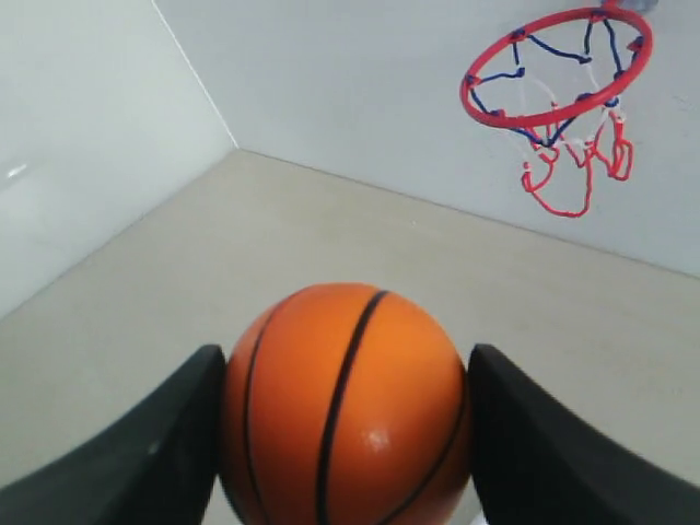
Q1. Need depth of the spot at pixel (480, 406) from the camera. Measure in inches. Digits only.
A1. 4.2

Q2. Give me the direct distance from the spot at pixel (438, 258) to the spot at pixel (480, 406). Measure in inches. Digits only.
A2. 18.1

Q3. From the camera's viewpoint, is the spot at pixel (48, 101) closer in than the spot at pixel (424, 233)?
A3. no

